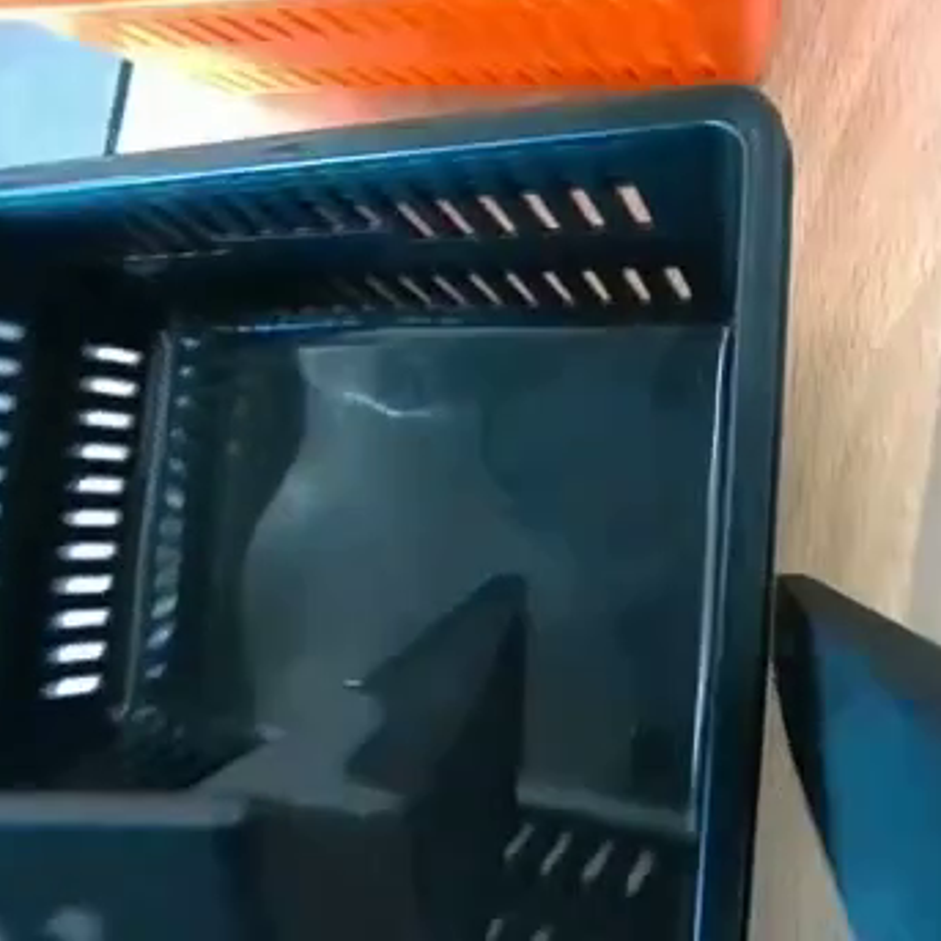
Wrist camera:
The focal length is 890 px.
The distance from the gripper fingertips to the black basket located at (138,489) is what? roughly 12.6 centimetres
